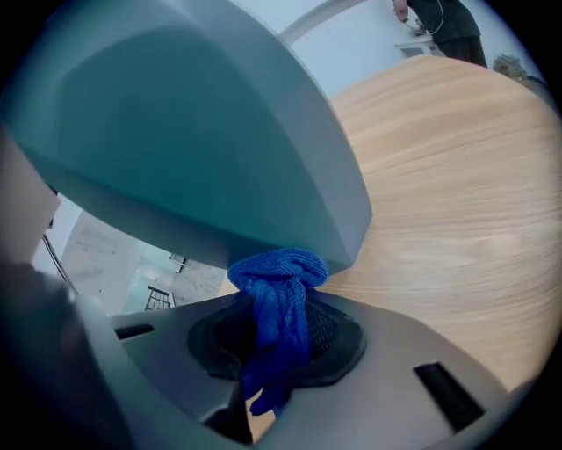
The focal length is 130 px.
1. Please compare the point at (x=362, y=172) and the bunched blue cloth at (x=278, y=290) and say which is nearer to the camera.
That would be the bunched blue cloth at (x=278, y=290).
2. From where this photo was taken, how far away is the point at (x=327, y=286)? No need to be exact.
Maybe 6 inches.
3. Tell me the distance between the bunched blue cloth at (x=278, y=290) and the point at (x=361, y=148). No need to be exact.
The distance is about 10 inches.
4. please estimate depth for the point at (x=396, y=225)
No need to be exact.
4 inches.
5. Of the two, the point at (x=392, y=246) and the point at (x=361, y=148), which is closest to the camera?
the point at (x=392, y=246)
